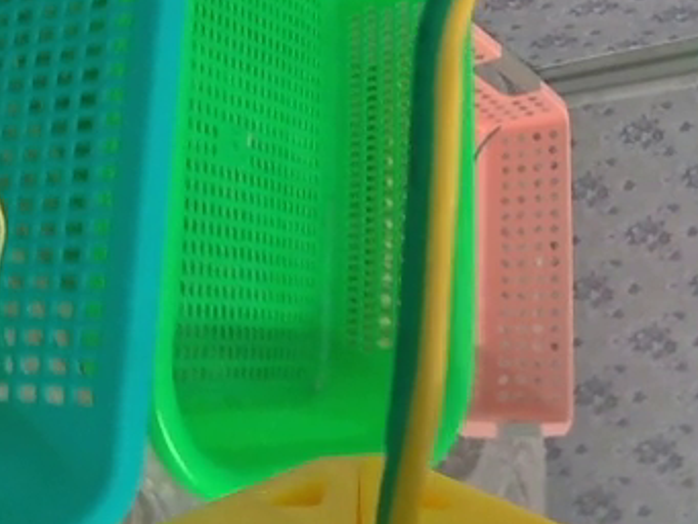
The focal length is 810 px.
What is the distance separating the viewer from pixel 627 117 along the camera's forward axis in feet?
2.984

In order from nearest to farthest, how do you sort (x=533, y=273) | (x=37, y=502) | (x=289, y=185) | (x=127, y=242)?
(x=37, y=502) → (x=127, y=242) → (x=289, y=185) → (x=533, y=273)

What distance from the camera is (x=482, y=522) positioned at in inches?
2.96

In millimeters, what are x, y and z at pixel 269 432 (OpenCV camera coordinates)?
(-42, 88, 427)

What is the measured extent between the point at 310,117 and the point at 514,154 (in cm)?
27.4

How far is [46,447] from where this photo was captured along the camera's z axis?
29.7 centimetres

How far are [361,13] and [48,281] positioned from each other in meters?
0.340

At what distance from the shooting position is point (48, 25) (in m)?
0.333

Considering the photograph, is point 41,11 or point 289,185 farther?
point 289,185

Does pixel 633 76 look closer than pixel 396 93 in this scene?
No

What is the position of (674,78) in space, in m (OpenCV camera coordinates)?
(0.360, -0.203, 0.873)

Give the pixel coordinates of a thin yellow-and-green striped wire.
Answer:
(428, 179)

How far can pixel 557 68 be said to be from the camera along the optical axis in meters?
0.926

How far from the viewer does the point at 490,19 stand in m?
0.805

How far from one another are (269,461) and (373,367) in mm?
169

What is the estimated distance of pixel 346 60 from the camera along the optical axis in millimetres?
569

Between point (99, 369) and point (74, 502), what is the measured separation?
0.151ft

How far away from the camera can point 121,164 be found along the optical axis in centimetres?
30.5
